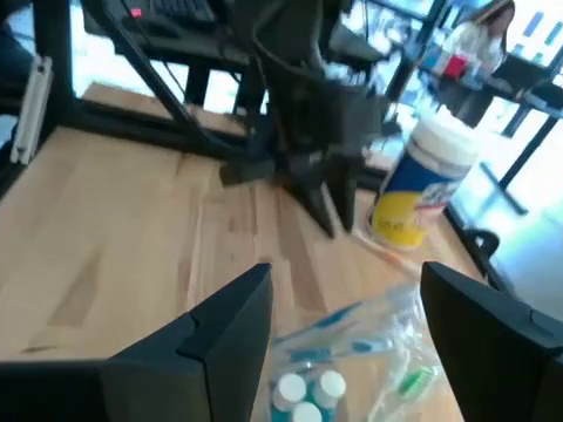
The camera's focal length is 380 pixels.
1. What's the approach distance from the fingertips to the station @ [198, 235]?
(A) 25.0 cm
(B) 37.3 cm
B
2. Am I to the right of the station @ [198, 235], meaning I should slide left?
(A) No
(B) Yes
B
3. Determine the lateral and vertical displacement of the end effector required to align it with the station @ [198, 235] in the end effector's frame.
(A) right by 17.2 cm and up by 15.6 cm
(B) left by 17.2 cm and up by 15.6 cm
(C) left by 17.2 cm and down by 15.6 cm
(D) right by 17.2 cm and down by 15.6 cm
C
